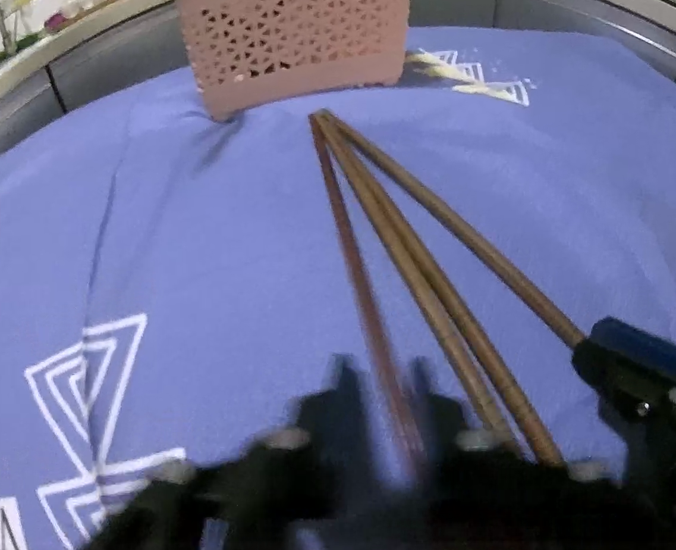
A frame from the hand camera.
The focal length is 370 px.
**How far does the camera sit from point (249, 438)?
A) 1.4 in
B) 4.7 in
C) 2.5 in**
B) 4.7 in

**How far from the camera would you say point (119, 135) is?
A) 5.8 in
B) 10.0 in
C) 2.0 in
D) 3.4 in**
B) 10.0 in

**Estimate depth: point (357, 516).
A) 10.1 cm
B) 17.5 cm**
A) 10.1 cm

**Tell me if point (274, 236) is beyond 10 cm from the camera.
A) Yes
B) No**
A) Yes

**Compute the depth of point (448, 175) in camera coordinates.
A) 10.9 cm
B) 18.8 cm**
B) 18.8 cm

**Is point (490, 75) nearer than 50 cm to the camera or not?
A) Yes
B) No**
A) Yes

